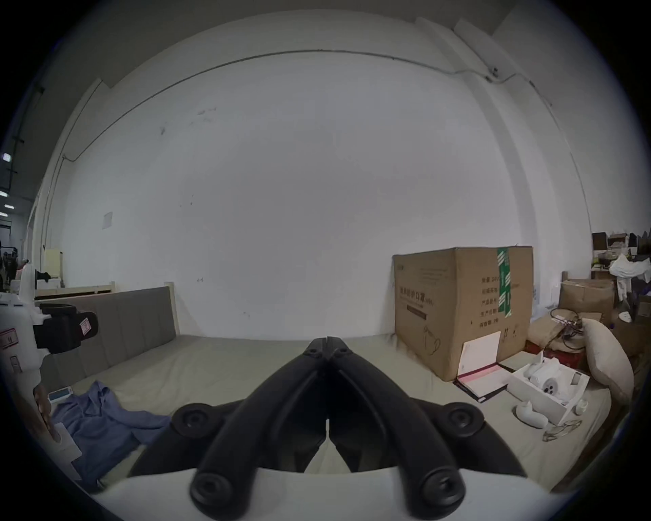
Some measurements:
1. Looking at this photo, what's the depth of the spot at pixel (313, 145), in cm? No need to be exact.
~116 cm
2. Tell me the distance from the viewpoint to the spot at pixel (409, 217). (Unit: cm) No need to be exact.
~115 cm
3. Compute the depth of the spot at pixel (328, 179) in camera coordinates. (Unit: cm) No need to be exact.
~115 cm
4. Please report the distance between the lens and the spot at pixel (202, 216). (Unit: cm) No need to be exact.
~112 cm
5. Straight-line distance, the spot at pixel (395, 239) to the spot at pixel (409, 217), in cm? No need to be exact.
~18 cm
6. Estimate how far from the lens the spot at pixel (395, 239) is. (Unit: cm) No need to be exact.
~115 cm
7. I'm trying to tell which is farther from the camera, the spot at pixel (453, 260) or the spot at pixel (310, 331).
the spot at pixel (310, 331)
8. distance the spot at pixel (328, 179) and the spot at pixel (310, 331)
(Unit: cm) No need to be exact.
~95 cm
